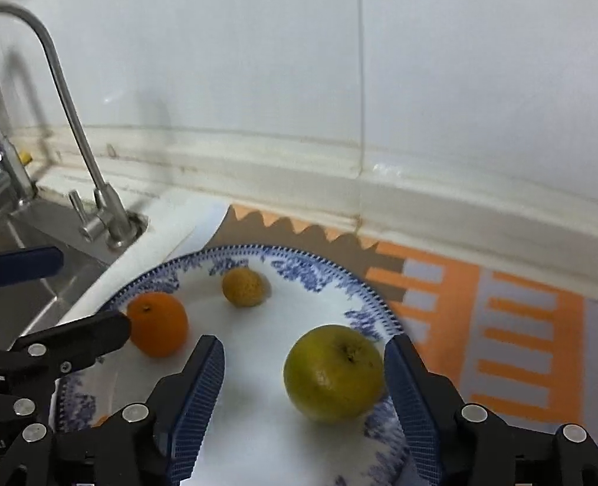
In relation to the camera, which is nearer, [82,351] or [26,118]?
[82,351]

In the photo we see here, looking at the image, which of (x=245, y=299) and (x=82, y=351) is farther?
(x=245, y=299)

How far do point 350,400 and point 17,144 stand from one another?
28.01 inches

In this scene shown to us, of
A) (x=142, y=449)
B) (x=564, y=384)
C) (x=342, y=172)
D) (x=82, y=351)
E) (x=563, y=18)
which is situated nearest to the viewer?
(x=142, y=449)

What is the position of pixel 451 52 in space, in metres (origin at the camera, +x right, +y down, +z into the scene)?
(0.096, -0.120, 0.192)

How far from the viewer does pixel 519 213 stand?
22.7cm

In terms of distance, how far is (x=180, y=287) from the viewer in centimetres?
24.9

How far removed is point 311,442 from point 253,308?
0.320ft

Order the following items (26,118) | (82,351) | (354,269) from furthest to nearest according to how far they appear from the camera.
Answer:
(26,118), (354,269), (82,351)

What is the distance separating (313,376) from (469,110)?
0.191m

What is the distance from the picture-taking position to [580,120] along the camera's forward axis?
0.573 ft

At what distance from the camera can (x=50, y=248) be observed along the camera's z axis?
6.32 inches

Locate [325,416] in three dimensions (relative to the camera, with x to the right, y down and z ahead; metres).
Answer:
(0.012, 0.082, 0.158)

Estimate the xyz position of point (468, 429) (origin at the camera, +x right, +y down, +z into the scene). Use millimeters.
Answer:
(38, 42, 68)

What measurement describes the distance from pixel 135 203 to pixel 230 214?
0.416 ft

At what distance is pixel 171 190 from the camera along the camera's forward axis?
36.7 centimetres

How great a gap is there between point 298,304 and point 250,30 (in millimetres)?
204

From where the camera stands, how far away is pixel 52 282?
306 mm

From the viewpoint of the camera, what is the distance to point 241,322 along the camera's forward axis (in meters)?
0.228

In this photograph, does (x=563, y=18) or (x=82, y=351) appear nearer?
(x=82, y=351)

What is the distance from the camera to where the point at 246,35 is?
0.804 ft

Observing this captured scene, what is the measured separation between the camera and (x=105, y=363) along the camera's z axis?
20.4 centimetres

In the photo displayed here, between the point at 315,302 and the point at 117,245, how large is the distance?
0.218 metres
